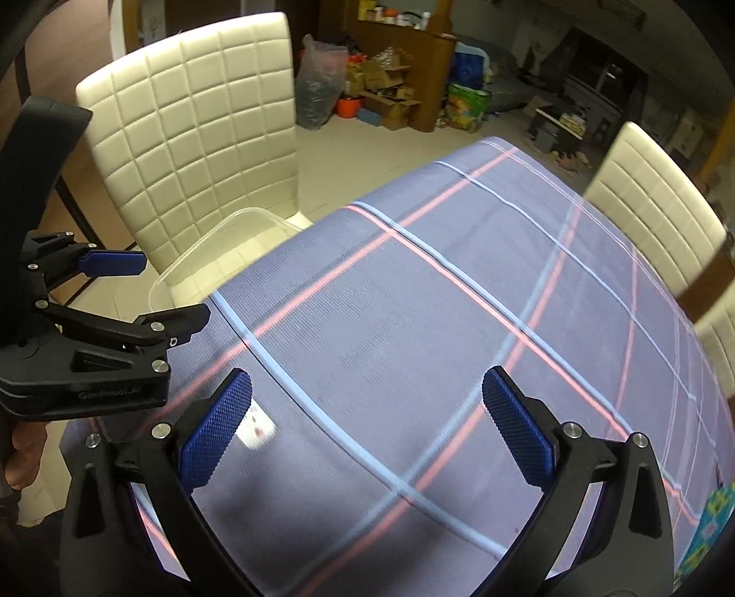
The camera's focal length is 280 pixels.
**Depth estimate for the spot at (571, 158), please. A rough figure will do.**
Close to 2.3 meters.

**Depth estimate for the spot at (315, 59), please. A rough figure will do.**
Close to 1.5 meters.

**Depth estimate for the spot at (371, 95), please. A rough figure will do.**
Close to 1.8 meters.

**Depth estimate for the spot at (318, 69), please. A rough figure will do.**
Close to 1.5 meters.

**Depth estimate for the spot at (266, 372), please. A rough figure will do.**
Close to 0.2 meters.

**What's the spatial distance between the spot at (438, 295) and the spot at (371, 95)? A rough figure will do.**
roughly 2.2 meters

